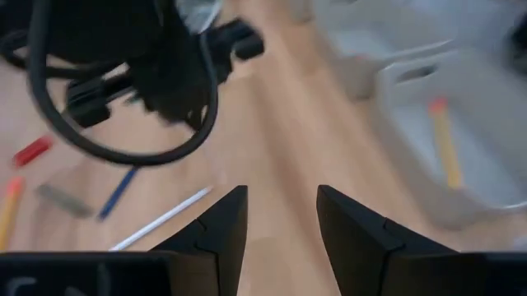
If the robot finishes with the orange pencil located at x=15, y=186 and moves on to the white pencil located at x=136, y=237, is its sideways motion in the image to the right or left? right
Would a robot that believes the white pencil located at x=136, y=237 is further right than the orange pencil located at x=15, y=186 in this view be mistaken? no
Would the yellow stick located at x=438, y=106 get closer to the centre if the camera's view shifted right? yes
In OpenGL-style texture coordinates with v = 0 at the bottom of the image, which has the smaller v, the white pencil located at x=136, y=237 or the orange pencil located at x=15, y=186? the white pencil
